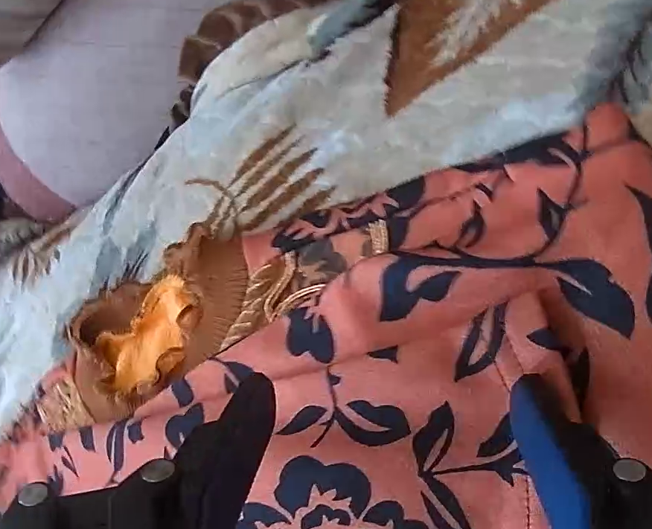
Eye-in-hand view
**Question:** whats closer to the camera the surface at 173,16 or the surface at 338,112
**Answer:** the surface at 338,112

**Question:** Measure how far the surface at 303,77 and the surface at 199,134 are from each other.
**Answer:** 10.0cm

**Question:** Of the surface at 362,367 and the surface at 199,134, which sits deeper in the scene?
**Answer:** the surface at 199,134

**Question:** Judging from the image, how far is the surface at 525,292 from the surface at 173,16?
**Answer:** 36.3cm

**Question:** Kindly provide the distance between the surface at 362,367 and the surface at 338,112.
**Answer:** 16.7cm

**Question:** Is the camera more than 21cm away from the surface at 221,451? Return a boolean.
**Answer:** false

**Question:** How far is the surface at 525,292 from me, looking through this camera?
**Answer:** 12.3cm

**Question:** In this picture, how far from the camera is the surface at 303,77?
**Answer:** 29.0cm

